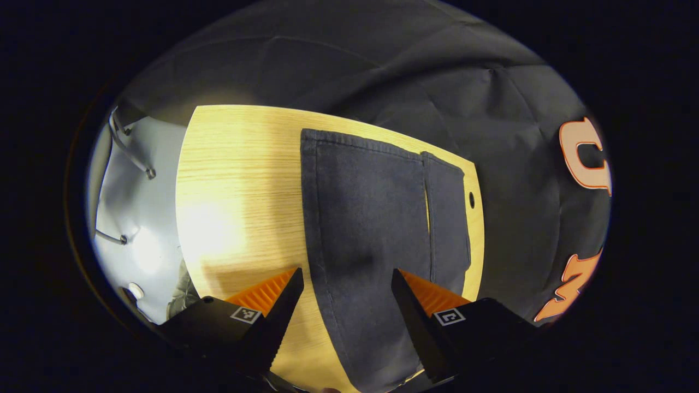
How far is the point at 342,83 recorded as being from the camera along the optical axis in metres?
0.497

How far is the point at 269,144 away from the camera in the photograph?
0.155 metres

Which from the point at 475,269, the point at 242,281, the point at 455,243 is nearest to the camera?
the point at 242,281

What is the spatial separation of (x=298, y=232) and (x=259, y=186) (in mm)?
62

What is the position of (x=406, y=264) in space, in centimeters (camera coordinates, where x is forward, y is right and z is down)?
(23.4, 8.6, 10.7)

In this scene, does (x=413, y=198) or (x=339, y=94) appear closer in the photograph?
(x=413, y=198)

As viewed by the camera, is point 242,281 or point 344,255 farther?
point 344,255

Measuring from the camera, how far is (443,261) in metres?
0.301

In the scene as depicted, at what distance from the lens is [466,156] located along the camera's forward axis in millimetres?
608

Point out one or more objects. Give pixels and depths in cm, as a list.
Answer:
- light wooden table [240, 185]: 13.5 cm

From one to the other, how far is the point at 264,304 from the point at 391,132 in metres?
0.304

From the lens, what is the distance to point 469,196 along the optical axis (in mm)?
455

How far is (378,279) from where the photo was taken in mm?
199

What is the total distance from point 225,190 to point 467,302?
209 mm

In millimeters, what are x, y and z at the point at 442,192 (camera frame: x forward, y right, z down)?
(324, 192, -19)

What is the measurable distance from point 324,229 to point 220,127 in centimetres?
16.2

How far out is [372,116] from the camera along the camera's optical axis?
71.3cm

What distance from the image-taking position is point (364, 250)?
19.6 centimetres
